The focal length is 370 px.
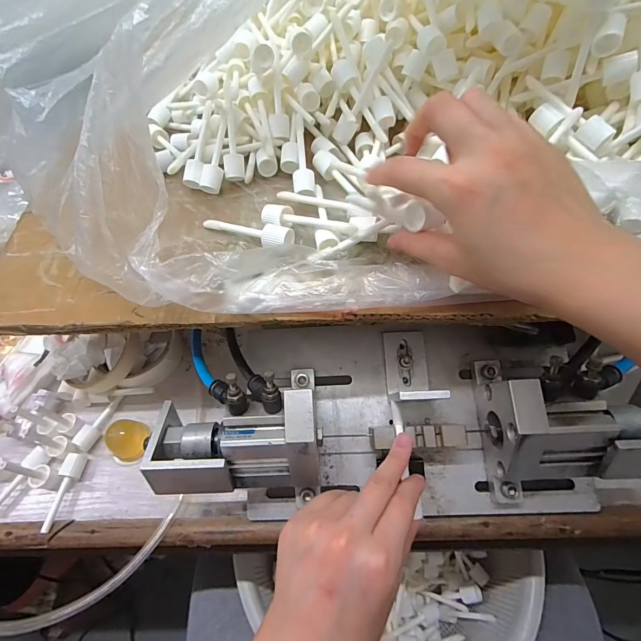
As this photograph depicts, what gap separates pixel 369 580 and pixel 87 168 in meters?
0.277

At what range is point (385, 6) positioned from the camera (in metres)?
0.333

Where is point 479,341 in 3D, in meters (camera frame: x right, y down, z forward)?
(0.142, 0.019, 0.343)

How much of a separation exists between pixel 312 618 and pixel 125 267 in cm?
23.5

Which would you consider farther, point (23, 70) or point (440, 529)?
point (440, 529)

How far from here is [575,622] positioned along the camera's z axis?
1.447 ft

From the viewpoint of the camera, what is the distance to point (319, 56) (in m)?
0.360

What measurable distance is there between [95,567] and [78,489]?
730mm

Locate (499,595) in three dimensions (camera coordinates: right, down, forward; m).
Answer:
(0.214, 0.331, 0.467)

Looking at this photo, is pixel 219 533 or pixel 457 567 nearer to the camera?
pixel 219 533

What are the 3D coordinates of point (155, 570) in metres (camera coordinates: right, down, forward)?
(-0.410, 0.618, 0.914)

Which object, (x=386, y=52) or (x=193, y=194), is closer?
(x=386, y=52)

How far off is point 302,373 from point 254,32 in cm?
34.6

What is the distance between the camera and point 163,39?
21.3 centimetres

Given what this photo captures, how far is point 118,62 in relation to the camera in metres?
0.201

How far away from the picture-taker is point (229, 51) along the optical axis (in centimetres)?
36.8

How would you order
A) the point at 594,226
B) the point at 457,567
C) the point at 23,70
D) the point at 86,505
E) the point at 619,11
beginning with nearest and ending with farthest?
the point at 594,226 → the point at 23,70 → the point at 619,11 → the point at 86,505 → the point at 457,567

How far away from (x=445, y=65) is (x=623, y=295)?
264 millimetres

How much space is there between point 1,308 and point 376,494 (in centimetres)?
31.5

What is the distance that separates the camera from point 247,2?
0.225 metres

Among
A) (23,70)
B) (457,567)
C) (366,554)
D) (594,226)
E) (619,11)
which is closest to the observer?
(594,226)

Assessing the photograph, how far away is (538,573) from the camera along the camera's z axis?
0.437 m

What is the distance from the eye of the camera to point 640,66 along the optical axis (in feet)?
0.938
